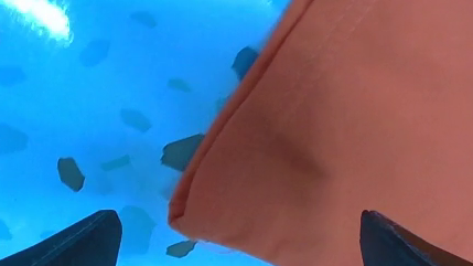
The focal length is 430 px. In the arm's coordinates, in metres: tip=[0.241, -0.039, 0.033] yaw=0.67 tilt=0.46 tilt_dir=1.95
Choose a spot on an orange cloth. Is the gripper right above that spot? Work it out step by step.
Orange cloth: at (425, 89)
Where the gripper would land: (233, 193)
Error right in the image ~ 0.073 m
Error up in the image ~ 0.038 m
Image right, in the arm's axes = (cos(yaw), sin(yaw)) = (cos(0.67), sin(0.67)) = (0.784, 0.621)
Image up, in the arm's axes = (-sin(yaw), cos(yaw)) = (-0.621, 0.784)
Move = error right * image right + error up * image up = 0.073 * (0.784, 0.621) + 0.038 * (-0.621, 0.784) = (0.034, 0.075) m
New position = tip + move = (0.241, -0.039) + (0.034, 0.075) = (0.275, 0.036) m
Length of the move = sqrt(0.034**2 + 0.075**2) = 0.082 m
Lined up (within 0.02 m)? 0.082 >= 0.02, so no
